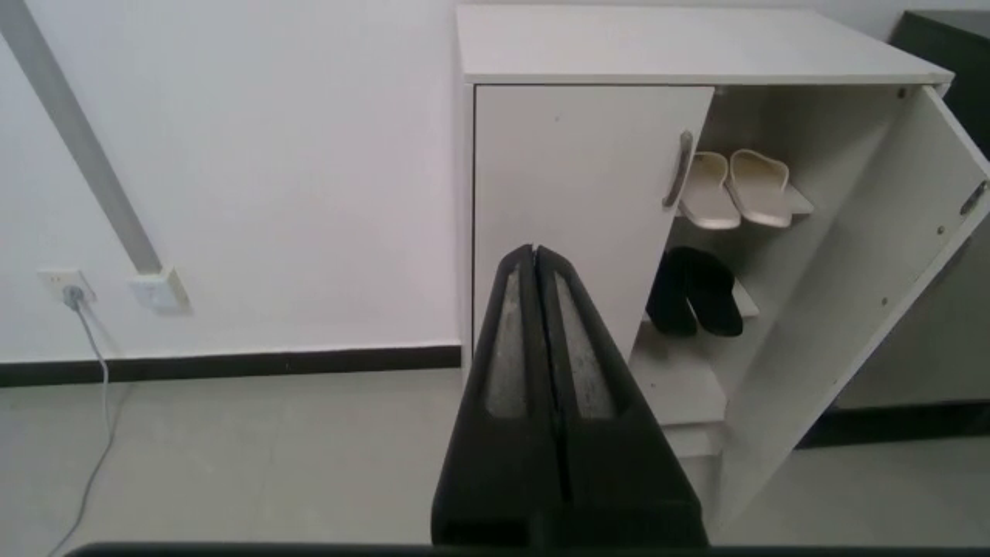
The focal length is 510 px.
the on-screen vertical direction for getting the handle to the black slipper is down
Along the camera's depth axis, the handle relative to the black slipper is closer.
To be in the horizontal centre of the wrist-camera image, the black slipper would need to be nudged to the left.
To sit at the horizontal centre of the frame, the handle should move left.
